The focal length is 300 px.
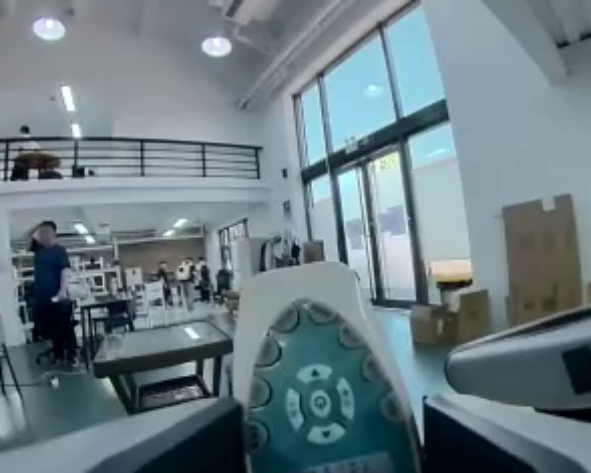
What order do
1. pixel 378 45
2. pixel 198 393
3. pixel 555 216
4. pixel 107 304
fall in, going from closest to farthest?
1. pixel 198 393
2. pixel 555 216
3. pixel 107 304
4. pixel 378 45

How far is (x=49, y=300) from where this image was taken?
2872 millimetres

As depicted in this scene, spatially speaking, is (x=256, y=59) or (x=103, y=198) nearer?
(x=103, y=198)

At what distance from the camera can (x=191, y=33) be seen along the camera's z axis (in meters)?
5.273

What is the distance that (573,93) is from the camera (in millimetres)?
1865

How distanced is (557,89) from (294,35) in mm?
4049

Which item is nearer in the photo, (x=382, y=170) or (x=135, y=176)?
(x=382, y=170)

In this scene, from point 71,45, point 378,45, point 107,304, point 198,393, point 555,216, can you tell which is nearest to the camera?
point 198,393

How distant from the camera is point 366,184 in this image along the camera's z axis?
447.0 centimetres

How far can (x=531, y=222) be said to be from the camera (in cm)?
213.8

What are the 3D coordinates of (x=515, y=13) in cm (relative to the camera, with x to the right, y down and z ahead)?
(127.4, -136.9, 132.1)

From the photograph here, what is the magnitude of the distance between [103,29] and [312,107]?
4.396m

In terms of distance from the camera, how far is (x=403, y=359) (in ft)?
7.816

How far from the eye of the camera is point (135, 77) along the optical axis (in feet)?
17.530

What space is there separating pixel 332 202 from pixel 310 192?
700 millimetres

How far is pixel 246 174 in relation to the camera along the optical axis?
643.4 centimetres

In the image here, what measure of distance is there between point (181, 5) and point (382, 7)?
3.443m

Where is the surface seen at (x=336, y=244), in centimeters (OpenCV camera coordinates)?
(69.8, 13.7, 513.3)

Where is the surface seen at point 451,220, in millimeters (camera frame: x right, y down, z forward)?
(1852, -205, 3350)

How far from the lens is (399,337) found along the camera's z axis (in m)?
2.933

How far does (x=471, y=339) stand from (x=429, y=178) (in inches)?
80.35

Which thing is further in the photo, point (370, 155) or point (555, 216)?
point (370, 155)

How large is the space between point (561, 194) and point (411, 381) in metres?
2.044
